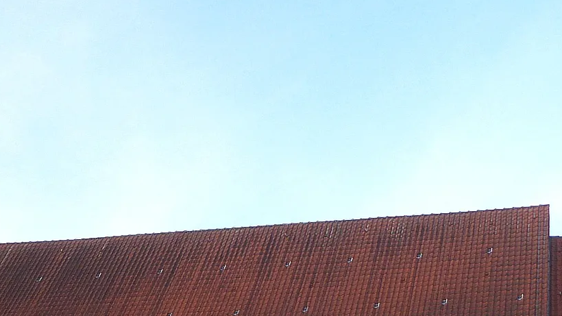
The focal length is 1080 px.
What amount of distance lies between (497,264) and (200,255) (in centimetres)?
739

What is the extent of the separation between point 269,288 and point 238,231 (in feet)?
9.42

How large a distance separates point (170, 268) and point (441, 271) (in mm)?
6760

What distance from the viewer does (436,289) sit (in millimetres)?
24018

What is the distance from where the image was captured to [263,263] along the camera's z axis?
2624 cm

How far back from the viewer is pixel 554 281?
24.6 metres

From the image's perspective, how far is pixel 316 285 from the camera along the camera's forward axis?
25.0 m

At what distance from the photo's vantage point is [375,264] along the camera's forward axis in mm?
25351

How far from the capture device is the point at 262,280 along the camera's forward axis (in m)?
25.6

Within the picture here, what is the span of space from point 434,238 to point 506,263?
209 centimetres

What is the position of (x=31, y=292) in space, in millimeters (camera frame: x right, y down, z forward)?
(-6281, 3383, 26716)

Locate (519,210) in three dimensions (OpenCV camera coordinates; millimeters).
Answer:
(5727, 1282, 26095)

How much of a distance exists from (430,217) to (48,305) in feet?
31.7

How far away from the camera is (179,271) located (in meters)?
26.5

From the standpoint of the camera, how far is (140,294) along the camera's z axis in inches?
1018

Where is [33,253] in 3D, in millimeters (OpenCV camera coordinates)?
(-6615, 2558, 28352)

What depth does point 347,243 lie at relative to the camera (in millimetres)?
26320

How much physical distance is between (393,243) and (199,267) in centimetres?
482
